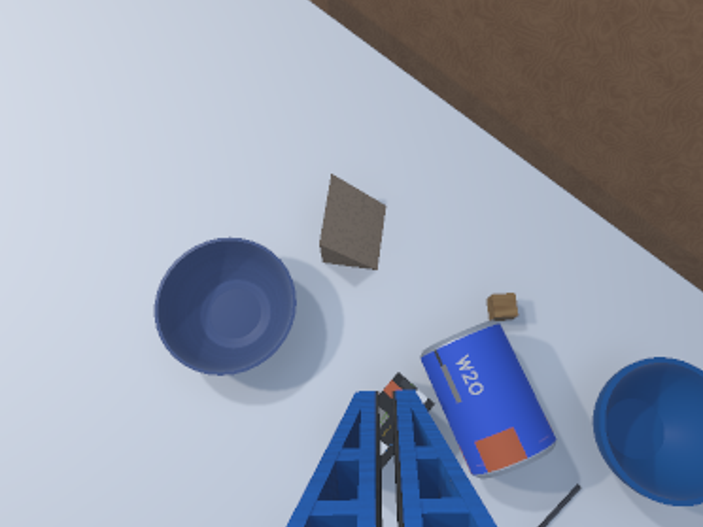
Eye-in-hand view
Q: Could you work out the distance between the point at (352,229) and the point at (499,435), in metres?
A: 0.217 metres
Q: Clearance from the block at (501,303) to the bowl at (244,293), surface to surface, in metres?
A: 0.177 metres
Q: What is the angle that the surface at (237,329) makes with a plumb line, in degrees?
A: 90 deg
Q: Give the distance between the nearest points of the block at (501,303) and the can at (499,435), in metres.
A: 0.011 metres
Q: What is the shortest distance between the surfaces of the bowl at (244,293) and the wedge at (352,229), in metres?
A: 0.034 metres
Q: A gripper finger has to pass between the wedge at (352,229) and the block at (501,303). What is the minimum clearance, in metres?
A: 0.107 metres
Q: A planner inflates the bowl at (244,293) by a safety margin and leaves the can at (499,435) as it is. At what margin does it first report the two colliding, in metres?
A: 0.112 metres
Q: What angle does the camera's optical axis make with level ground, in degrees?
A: 73 deg
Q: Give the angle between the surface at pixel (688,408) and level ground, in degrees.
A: 60 deg
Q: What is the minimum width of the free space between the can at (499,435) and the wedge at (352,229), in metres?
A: 0.091 metres
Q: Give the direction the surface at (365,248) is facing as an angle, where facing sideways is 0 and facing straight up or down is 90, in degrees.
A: 44 deg
